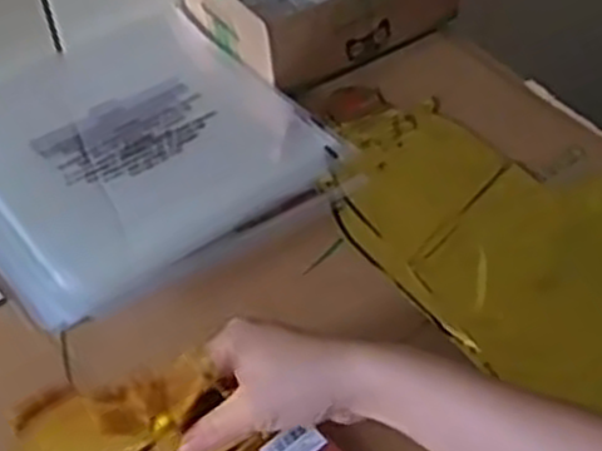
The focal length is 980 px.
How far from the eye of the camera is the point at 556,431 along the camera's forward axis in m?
0.463

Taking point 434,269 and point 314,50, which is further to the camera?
point 314,50

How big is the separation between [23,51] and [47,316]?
0.724 feet

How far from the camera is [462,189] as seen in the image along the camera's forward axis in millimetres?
704

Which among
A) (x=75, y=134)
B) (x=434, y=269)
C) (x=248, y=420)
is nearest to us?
(x=248, y=420)

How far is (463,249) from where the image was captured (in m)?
0.652

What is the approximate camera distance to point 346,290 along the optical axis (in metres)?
0.643

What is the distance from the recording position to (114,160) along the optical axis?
2.320ft

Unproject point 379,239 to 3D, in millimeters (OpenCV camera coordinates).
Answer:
(54, 10, 673)

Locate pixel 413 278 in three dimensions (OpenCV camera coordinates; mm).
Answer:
(75, 35, 649)

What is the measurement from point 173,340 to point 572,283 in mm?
262

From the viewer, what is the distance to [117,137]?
0.722 m

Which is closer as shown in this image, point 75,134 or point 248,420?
point 248,420

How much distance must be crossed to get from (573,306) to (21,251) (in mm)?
362

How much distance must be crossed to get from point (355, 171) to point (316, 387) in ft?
0.720

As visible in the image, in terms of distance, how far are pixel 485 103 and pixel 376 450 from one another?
12.25 inches

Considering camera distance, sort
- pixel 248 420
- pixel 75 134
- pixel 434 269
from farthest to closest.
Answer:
1. pixel 75 134
2. pixel 434 269
3. pixel 248 420

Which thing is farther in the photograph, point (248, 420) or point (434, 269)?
point (434, 269)

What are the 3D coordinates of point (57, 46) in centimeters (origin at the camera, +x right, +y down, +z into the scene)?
(-18.0, -13.3, 77.9)

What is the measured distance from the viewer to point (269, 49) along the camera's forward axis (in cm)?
72.8

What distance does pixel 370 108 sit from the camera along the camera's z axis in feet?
2.486

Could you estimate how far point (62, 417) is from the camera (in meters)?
0.536
